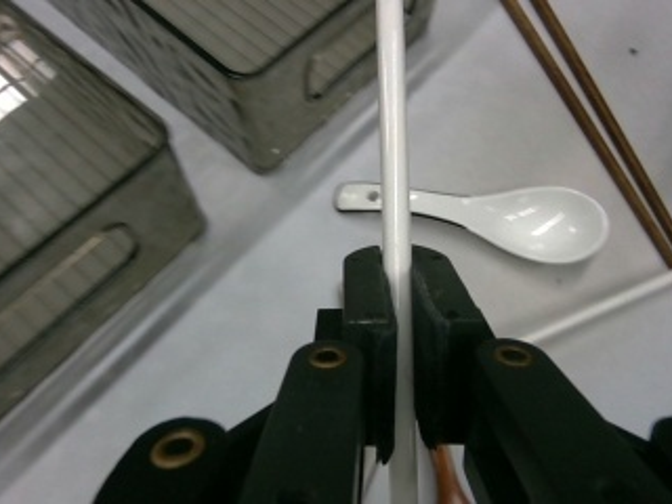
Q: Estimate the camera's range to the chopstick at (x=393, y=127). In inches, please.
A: Looks like 3.9 inches.
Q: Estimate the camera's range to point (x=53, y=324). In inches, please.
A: Looks like 7.1 inches.
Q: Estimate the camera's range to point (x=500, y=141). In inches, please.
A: Looks like 10.2 inches.
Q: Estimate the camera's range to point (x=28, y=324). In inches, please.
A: Looks like 6.7 inches.
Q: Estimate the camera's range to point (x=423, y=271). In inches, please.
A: Looks like 3.7 inches.
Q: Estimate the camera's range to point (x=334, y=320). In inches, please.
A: Looks like 3.6 inches.
